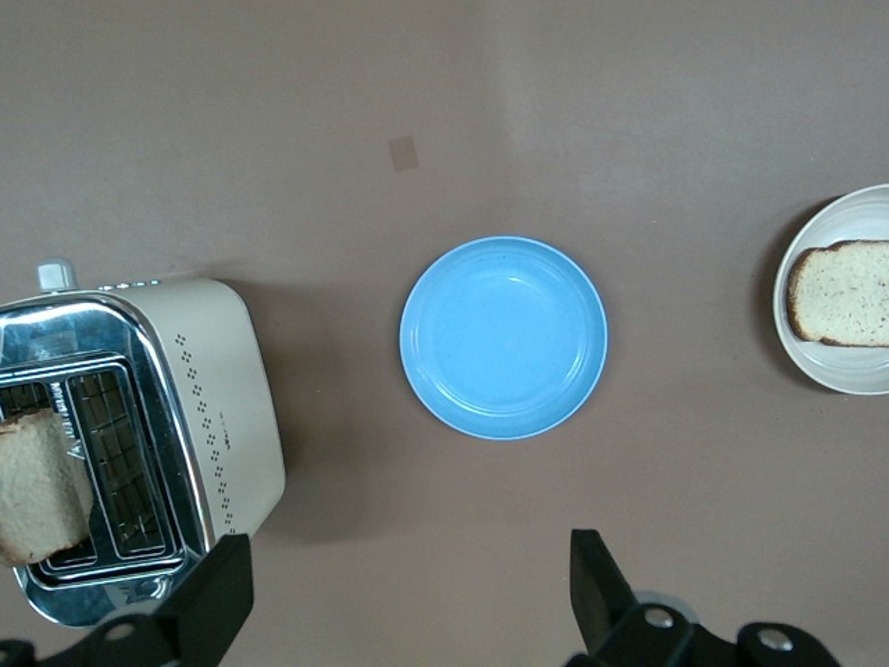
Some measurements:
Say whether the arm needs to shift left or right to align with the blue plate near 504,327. Hmm, right.
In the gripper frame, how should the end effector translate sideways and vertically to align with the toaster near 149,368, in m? Move 0.195 m left and 0.024 m up.
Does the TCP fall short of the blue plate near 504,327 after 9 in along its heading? yes
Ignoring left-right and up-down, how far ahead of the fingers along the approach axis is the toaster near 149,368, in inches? Approximately 8.0 in.
